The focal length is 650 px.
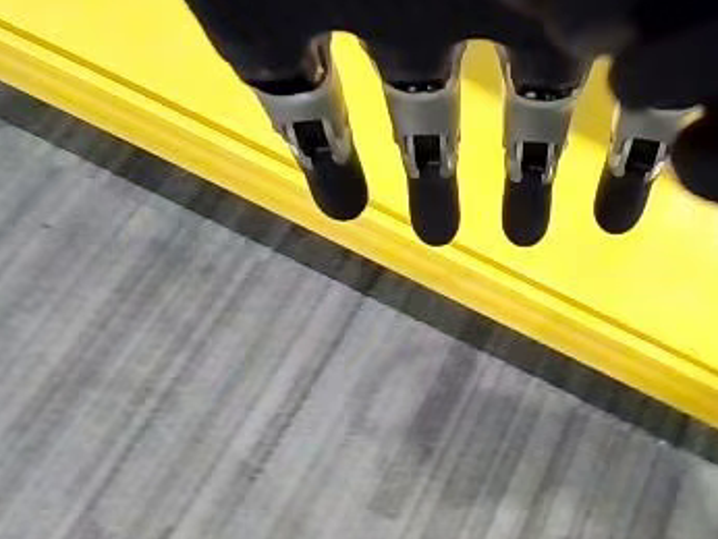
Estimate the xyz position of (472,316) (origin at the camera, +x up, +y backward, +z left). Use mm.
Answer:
(-44, -623, -108)

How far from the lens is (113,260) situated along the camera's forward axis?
67.2 centimetres

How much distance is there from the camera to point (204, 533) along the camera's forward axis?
55.2 cm

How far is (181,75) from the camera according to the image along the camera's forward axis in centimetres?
48.1

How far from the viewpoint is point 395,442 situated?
57.3 centimetres

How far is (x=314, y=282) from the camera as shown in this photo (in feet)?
2.133

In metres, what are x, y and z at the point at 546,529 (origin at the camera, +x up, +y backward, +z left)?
(-0.227, -0.526, -0.161)

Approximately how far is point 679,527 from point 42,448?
0.555 metres

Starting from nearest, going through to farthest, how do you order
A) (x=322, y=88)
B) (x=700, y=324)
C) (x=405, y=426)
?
1. (x=322, y=88)
2. (x=700, y=324)
3. (x=405, y=426)

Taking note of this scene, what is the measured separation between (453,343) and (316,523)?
0.205m

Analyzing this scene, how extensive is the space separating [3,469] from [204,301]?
211 millimetres

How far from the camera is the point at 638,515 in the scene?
1.718ft

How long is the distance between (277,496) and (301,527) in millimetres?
35

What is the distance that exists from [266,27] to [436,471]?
0.527m

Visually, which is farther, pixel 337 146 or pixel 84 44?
pixel 84 44

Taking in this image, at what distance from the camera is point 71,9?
0.506 metres

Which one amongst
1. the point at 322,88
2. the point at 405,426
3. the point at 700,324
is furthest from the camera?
the point at 405,426

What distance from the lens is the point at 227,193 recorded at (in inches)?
27.54

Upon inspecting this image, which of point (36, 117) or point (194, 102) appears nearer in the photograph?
point (194, 102)

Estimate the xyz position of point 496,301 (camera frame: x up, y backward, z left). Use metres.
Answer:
(-0.021, -0.430, -0.092)

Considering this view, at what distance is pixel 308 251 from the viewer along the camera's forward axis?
66.5 cm

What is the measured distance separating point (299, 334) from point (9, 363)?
0.799 ft

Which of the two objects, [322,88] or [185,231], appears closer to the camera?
[322,88]
